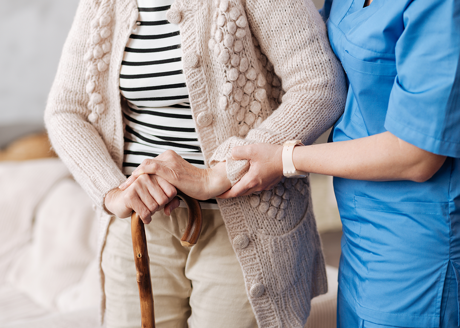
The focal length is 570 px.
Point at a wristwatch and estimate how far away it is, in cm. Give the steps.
Location: (288, 160)
Edge pixels: (288, 141), (293, 177)
Apparent size = √((293 - 288)² + (177 - 141)²) = 36 px
True size ≈ 5.9 cm
Depth = focal length × true size / apparent size = 570 × 5.9 / 36 = 93.4 cm
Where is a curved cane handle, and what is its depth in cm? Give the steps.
Location: (192, 220)
Edge pixels: (190, 197), (192, 246)
Apparent size = √((192 - 190)² + (246 - 197)²) = 49 px
True size ≈ 8.0 cm
Depth = focal length × true size / apparent size = 570 × 8.0 / 49 = 93.1 cm
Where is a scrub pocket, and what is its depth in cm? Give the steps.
Location: (397, 260)
Edge pixels: (396, 202), (399, 326)
Apparent size = √((399 - 396)² + (326 - 202)²) = 124 px
True size ≈ 19.0 cm
Depth = focal length × true size / apparent size = 570 × 19.0 / 124 = 87.3 cm
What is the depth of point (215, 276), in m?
0.997
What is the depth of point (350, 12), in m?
0.934
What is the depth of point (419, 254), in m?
0.859
